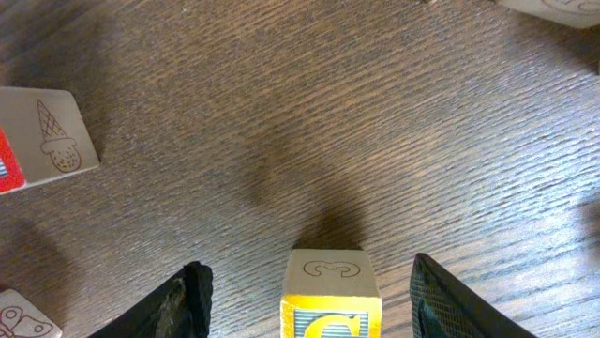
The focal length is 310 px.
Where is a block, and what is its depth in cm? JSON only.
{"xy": [330, 299], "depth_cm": 8.7}
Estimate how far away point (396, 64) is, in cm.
10.2
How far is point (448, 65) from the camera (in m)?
0.100
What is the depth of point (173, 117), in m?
0.111
